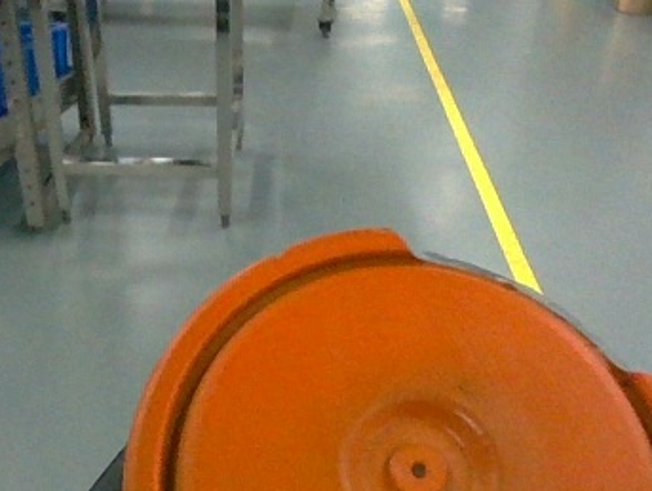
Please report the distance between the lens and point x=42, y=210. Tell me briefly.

Point x=42, y=210 has a depth from the camera of 2.100 m.

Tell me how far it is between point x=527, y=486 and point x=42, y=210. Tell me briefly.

Measured point to point, point x=527, y=486 and point x=42, y=210 are 2.192 m apart.

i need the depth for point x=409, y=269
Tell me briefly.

The z-distance from the camera to point x=409, y=269 is 0.072 m.

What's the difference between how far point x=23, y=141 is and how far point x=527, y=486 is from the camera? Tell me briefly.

From the viewpoint, point x=23, y=141 is farther than point x=527, y=486 by approximately 1.903 m.

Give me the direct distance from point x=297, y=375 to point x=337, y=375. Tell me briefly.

The distance from point x=297, y=375 to point x=337, y=375 is 0.004 m.

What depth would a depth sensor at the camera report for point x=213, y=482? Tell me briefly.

Measured from the camera, point x=213, y=482 is 0.067 m away.

